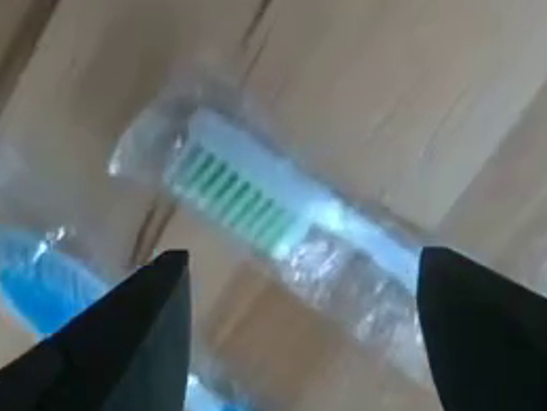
1. Would you say pixel [196, 346] lies more than 10 centimeters from where the camera is? Reply YES or NO.
YES
2. Along the viewing direction, how far away is pixel [146, 207]?
13.1 centimeters
3. From the viewpoint of this shot, is pixel [489, 49] under 5 centimeters away? Reply YES or NO.
NO
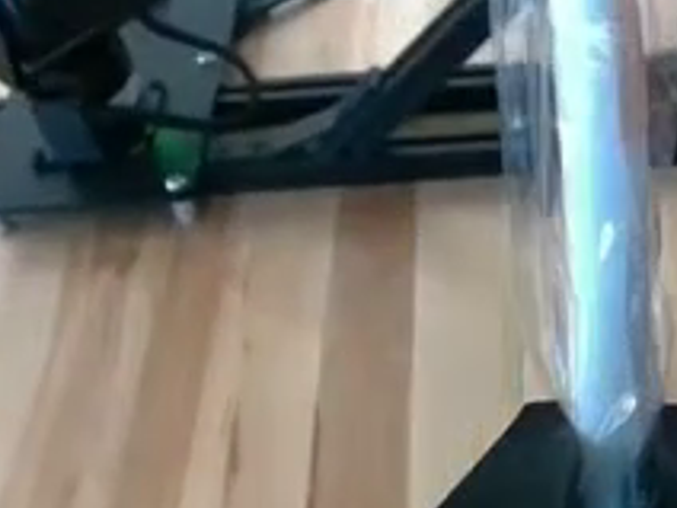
4. Would you say pixel [416, 59] lies more than 100 centimeters from where the camera is? Reply YES or NO.
NO
5. Along the viewing direction, how far away is pixel [292, 384]?
49.8 centimeters
6. From the viewpoint of this shot, is pixel [20, 394] under 95 centimeters away? Reply YES or NO.
YES
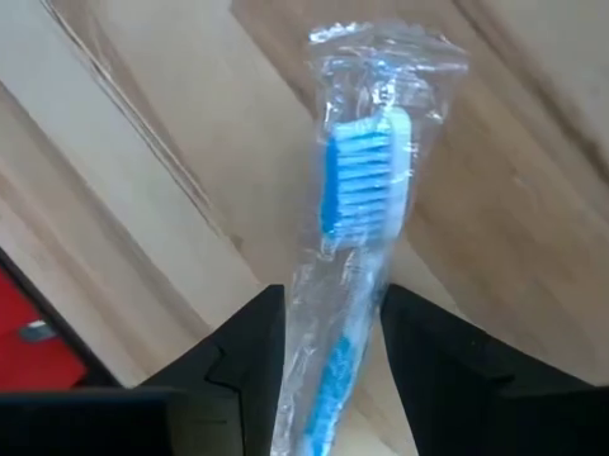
7. Would you say pixel [236, 280] lies more than 20 centimeters from where the camera is? Reply YES or NO.
NO
8. Along the viewing direction, how far away is pixel [387, 374]?
11.9 centimeters
9. From the viewpoint of this shot, is pixel [15, 114] under 6 centimeters away? Reply YES or NO.
NO
